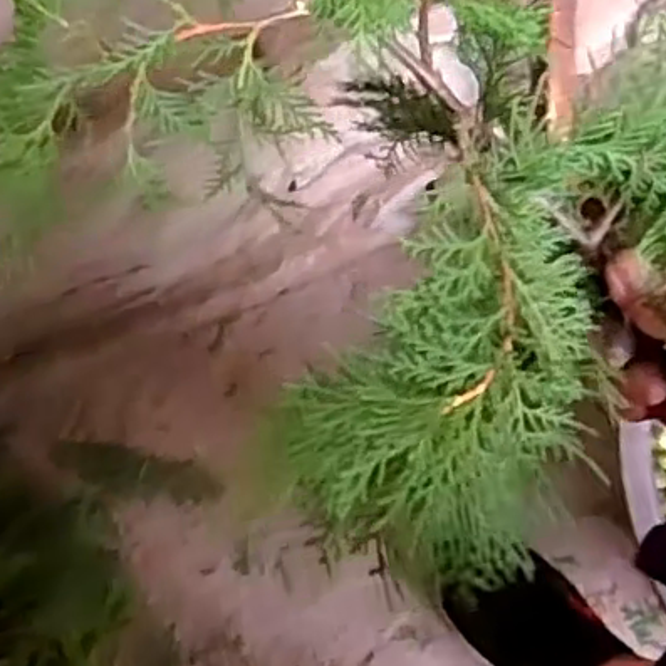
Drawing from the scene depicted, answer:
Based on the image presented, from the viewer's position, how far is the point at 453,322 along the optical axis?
325 mm

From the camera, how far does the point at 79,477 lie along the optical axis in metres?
0.835

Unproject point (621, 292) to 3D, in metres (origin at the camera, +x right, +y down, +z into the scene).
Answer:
(0.117, -0.017, 0.396)

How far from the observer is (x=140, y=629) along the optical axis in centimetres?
80.4

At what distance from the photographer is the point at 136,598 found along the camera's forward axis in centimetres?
81.0

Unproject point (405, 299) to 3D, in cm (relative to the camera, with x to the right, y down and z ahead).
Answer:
(2.4, -1.2, 32.8)

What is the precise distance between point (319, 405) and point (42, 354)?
58.9cm

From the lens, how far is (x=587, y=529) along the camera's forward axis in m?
0.822

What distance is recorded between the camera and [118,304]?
0.848 m

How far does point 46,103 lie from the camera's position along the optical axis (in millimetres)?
361

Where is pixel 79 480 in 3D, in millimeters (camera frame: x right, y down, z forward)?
(-208, 116, 834)

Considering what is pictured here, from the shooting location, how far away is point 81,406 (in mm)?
859

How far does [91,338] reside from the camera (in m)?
0.855

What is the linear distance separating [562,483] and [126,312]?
397 mm
